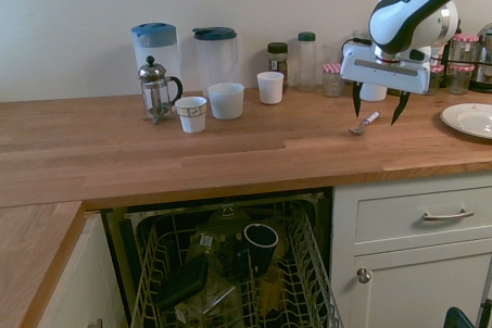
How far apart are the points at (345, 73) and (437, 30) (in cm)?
24.7
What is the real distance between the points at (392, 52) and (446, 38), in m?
0.122
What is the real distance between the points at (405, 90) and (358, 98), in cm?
10.9
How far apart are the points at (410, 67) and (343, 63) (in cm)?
14.6
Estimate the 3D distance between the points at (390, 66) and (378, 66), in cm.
2.6
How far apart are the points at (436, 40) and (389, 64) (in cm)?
13.8
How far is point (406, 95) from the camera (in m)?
0.986
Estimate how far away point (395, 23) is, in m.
0.755
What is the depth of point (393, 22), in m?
0.757
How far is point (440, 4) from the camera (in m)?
0.697
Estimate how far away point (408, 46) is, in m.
0.788
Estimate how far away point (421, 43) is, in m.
0.804
